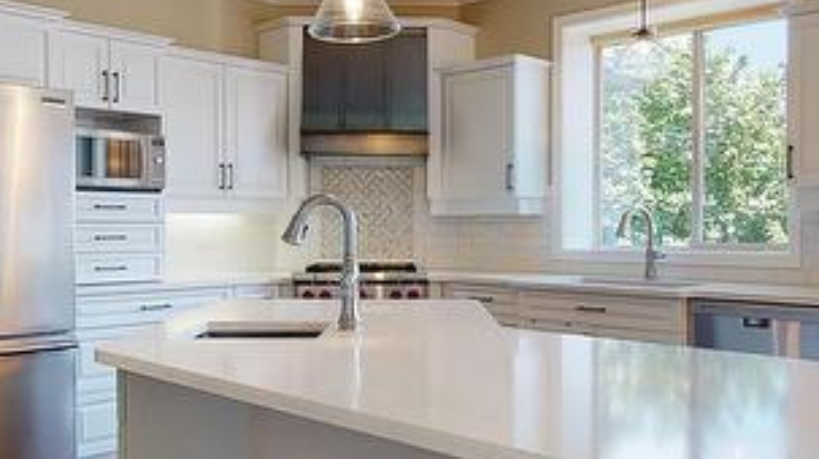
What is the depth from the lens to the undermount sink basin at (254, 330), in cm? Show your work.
Edge pixels: (200, 331), (326, 330)
Actual span across the line of sight ≈ 36.2 cm
Span in pixels = sqrt((326 - 200)^2 + (331 - 330)^2) = 126 px
Focal length ≈ 890 px
Distance from the camera = focal length * actual span / span in pixels = 890 * 36.2 / 126 = 255.7 cm
